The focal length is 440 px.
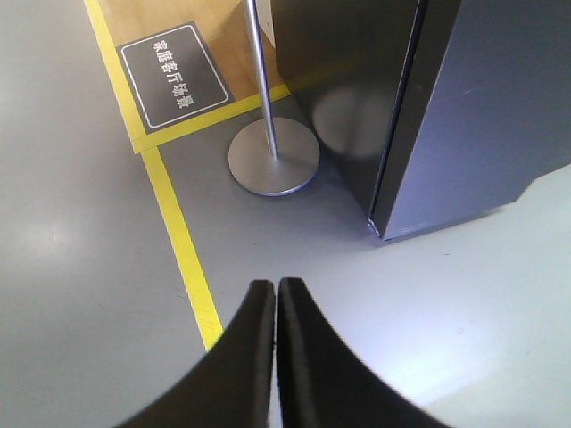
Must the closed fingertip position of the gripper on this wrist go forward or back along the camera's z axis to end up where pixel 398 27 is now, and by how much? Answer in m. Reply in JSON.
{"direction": "forward", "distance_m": 0.534}

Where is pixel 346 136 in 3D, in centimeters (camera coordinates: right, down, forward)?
(16.7, -13.9, 105.8)

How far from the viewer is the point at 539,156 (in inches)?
41.17

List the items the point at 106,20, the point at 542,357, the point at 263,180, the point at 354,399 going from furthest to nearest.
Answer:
the point at 106,20
the point at 263,180
the point at 542,357
the point at 354,399

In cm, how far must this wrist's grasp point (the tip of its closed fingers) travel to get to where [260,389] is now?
5.5

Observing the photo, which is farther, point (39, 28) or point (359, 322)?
point (39, 28)

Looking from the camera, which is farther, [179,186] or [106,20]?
[106,20]

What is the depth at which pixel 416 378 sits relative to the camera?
99.4 centimetres

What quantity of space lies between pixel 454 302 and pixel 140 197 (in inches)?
34.89

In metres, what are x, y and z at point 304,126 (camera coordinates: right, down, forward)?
(0.082, -0.204, 1.306)

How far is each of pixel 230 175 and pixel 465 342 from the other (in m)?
0.742

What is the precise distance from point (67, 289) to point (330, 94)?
847 millimetres

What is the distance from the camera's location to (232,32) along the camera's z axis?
1560mm

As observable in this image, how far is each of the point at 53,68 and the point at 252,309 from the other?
5.685 ft

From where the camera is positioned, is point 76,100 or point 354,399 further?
point 76,100

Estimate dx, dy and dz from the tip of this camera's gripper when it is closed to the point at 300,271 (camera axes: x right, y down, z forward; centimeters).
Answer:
(5.9, 16.9, 100.8)

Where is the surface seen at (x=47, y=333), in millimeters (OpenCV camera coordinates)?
(-580, 353, 1113)

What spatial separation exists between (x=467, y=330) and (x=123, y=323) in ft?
2.733

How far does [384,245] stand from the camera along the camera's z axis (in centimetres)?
114.3

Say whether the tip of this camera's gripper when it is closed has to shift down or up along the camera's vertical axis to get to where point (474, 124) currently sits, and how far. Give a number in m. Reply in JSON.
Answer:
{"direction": "up", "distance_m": 0.154}

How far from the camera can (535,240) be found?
1116 millimetres

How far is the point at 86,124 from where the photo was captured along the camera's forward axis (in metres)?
1.427

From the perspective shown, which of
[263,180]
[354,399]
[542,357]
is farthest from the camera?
[263,180]

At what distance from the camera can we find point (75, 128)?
1.421 metres

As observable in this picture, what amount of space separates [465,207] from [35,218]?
1.196 m

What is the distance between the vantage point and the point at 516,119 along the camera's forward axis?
0.826 metres

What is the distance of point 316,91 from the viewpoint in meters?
1.146
